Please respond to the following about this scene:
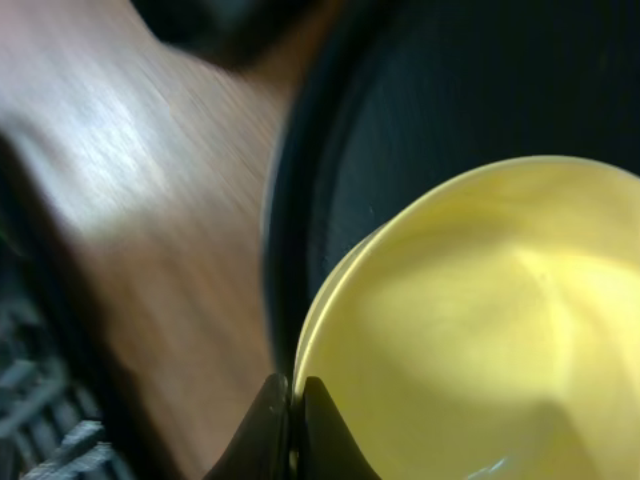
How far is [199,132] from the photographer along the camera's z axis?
0.745 feet

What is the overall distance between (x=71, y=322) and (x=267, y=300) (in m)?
0.13

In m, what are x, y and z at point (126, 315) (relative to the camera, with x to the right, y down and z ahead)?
(-0.108, 0.042, 0.235)

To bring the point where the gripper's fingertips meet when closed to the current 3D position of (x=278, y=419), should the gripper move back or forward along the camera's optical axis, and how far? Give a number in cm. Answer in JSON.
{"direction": "back", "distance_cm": 2.3}

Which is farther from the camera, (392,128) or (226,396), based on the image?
(226,396)

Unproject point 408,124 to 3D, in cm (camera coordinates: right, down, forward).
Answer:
(3.9, -5.1, 19.3)

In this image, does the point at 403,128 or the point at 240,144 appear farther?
the point at 240,144

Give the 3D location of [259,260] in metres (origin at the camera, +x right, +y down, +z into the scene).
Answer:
(-0.030, 0.010, 0.214)

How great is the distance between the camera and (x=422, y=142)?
191 mm

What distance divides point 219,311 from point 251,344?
0.94 inches

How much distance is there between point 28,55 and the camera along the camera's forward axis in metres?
0.27

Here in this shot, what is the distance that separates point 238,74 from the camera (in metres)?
0.22

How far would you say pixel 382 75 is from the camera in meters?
0.20

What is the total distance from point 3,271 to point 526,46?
28.2 cm

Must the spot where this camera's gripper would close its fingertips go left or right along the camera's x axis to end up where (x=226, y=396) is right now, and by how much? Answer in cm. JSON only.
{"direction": "left", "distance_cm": 4.1}

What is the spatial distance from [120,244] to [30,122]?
4.31 inches

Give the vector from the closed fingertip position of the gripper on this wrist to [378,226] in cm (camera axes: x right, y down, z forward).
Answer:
(3.1, -4.1, 10.0)

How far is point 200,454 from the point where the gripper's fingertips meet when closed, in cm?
15.4

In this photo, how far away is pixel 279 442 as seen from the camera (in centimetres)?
6.5

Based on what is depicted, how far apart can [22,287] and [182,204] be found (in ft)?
0.32

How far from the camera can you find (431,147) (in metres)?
0.19

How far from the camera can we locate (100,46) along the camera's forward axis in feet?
0.82

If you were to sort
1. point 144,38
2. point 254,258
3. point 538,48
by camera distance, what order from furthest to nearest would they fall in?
point 144,38
point 254,258
point 538,48

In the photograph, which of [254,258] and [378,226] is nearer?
[378,226]

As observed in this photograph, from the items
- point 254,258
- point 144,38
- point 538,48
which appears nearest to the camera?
point 538,48

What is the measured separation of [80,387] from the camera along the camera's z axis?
217mm

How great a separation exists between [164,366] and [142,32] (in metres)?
0.19
